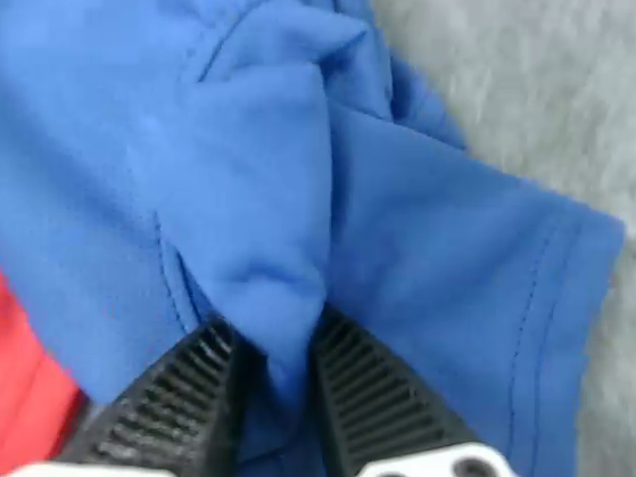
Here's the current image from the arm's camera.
**Estimate, in the real 3D scene, the distance from the spot at pixel (352, 463) to the spot at pixel (468, 299). Use cm.**
About 6.4 centimeters

**Of the spot at pixel (80, 360) and the spot at pixel (412, 432), which lies nearer to the camera?**
The spot at pixel (412, 432)

**What is the depth value of the spot at pixel (584, 273), in cm?**
About 13.3 centimeters

